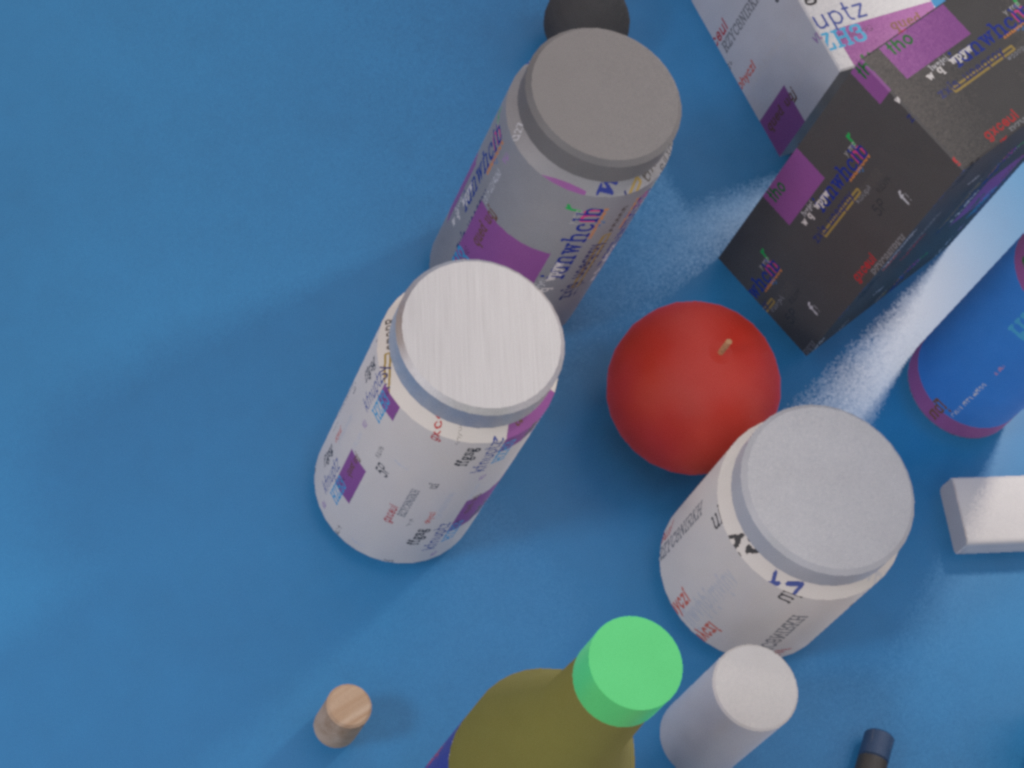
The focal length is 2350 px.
A straight line from the point at [473, 444] to the box @ [888, 170] would be 22.0 centimeters long.
Looking through the camera, the point at [989, 494] is about 103.7 centimeters away.
From the viewpoint of this photo, the box @ [888, 170] is 94.9 centimeters away.
distance from the jar @ [787, 530] to the point at [364, 347] is roughly 20.7 centimeters
Between the point at [458, 166] and the point at [989, 494], the distance is 27.7 centimeters.
Of the jar @ [787, 530] and the point at [752, 42], the one with the larger depth is the point at [752, 42].
